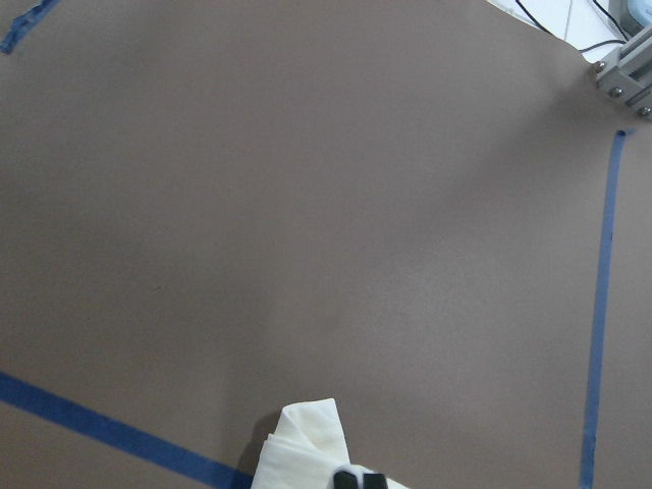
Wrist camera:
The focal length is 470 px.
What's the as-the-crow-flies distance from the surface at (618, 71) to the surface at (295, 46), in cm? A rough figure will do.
27 cm
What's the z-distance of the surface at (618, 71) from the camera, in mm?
383 mm
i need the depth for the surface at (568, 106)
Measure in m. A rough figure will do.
0.39 m
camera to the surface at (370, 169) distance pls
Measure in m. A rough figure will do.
0.30 m
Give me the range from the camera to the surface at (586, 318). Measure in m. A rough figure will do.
0.32 m
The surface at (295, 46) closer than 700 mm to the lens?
Yes
